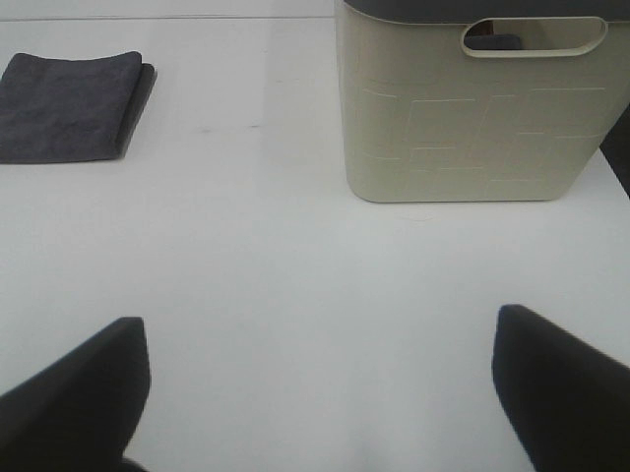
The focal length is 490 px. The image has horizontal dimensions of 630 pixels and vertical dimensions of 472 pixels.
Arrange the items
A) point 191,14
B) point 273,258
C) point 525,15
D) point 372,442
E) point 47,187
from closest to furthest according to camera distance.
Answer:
point 525,15 → point 372,442 → point 273,258 → point 47,187 → point 191,14

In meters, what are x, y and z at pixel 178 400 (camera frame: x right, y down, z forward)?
(-0.097, 0.129, 0.352)

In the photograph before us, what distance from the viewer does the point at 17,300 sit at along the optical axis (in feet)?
1.330

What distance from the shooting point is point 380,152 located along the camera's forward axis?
0.403 meters

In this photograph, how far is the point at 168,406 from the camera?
349 millimetres

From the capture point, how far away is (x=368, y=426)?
1.113ft

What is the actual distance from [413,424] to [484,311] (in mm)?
109

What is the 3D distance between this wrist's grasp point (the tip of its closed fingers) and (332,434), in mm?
245

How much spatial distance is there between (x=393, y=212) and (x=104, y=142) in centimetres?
29.4

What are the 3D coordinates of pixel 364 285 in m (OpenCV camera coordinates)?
(0.041, 0.056, 0.410)

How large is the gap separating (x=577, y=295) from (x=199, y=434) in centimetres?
30.9

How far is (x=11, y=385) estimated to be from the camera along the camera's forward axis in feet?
1.184

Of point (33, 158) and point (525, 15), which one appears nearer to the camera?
point (525, 15)

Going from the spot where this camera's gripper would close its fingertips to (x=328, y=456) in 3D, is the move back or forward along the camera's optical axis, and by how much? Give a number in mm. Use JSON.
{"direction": "forward", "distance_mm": 207}

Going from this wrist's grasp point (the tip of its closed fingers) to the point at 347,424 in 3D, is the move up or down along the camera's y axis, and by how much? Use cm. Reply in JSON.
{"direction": "down", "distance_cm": 11.0}

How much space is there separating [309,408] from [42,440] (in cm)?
29.1

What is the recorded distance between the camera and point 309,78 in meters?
0.594

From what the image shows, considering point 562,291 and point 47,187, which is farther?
point 47,187

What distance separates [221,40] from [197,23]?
59mm

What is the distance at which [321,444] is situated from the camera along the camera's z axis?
332 millimetres

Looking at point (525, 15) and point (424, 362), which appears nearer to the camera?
point (525, 15)

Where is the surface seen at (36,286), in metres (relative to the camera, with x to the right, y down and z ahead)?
(-0.231, 0.056, 0.413)

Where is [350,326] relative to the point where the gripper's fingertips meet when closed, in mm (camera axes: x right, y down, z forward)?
(28, 53, 265)

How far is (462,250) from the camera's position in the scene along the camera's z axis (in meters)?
0.432

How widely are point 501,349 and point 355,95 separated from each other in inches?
11.12

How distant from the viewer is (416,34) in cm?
30.6

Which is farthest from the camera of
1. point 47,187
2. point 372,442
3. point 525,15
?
point 47,187
